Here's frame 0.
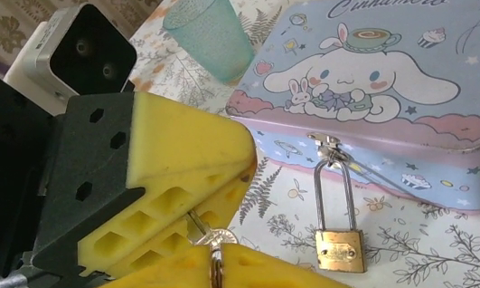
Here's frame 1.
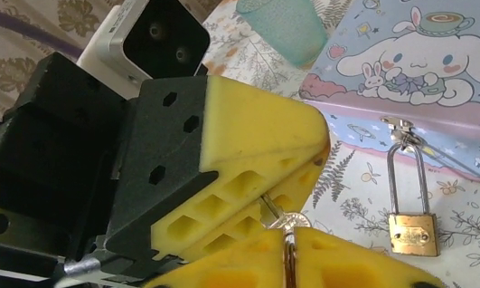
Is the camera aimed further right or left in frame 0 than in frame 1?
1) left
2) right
2) right
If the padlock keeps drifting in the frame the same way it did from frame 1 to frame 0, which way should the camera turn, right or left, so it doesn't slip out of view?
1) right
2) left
2) left
